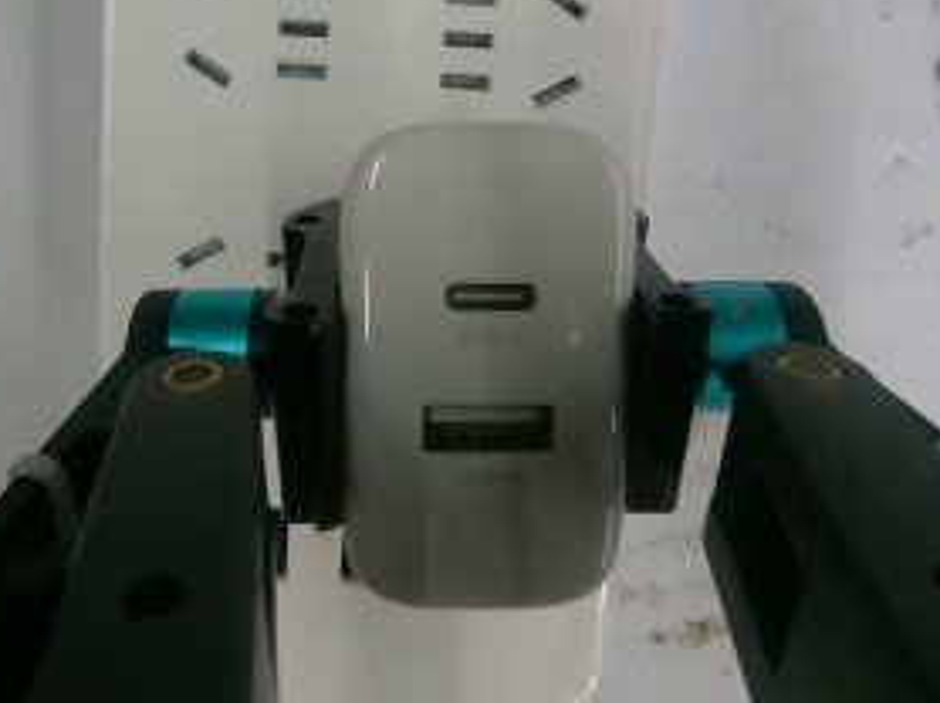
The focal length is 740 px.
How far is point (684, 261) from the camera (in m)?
0.146
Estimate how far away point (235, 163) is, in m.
0.114
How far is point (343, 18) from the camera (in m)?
0.112
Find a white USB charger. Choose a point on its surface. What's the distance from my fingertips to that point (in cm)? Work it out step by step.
Where the fingertips would meet: at (456, 339), depth ≈ 11.2 cm
White USB charger: at (485, 353), depth ≈ 6.5 cm
Ahead = object depth − fingertip depth = 6.5 − 11.2 = -4.7 cm
Right of the fingertips ≈ -0.1 cm
Down from the fingertips ≈ -0.2 cm
Total distance = √(ahead² + right² + down²) = √((-4.7)² + (-0.1)² + (-0.2)²) = 4.7 cm
